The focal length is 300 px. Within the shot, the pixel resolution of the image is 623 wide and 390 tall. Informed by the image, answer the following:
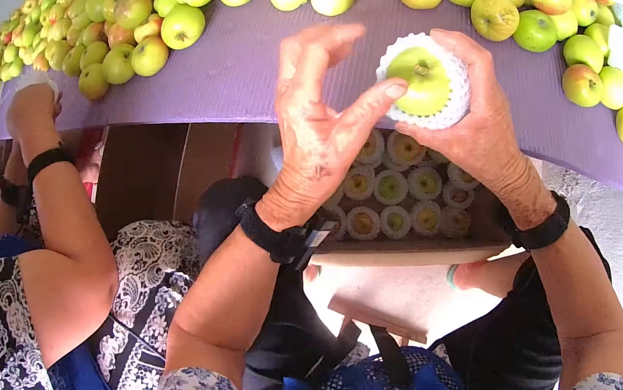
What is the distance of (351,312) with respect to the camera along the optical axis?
2.321 ft

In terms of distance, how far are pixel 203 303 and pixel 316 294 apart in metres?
0.493

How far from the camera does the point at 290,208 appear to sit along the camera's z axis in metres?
0.239

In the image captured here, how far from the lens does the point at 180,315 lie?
27.2 centimetres

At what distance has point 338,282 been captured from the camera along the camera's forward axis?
73.1 centimetres

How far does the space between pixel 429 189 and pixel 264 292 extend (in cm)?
50.9

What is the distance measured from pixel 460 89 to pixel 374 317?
0.644 meters

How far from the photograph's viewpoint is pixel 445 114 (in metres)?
0.201

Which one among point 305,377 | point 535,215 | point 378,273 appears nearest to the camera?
point 535,215

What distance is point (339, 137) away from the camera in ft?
0.672

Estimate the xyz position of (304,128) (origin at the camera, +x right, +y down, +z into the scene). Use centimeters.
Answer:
(-0.5, -4.6, 20.5)

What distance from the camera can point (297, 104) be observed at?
0.196m

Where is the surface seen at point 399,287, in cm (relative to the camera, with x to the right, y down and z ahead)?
(22.5, 23.6, 71.8)

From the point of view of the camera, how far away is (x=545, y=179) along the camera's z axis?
0.654 meters

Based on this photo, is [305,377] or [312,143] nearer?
[312,143]

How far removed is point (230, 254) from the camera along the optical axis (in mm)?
259

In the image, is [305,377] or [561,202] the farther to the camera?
[305,377]

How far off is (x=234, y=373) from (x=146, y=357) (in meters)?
0.150

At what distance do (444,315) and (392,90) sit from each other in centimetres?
67.0

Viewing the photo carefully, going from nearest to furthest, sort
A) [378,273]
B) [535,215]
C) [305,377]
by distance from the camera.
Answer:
1. [535,215]
2. [305,377]
3. [378,273]

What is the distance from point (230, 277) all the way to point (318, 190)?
0.113 meters

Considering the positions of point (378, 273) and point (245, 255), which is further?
point (378, 273)

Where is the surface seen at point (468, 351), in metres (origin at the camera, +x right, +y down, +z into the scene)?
(0.216, 0.217, 0.334)
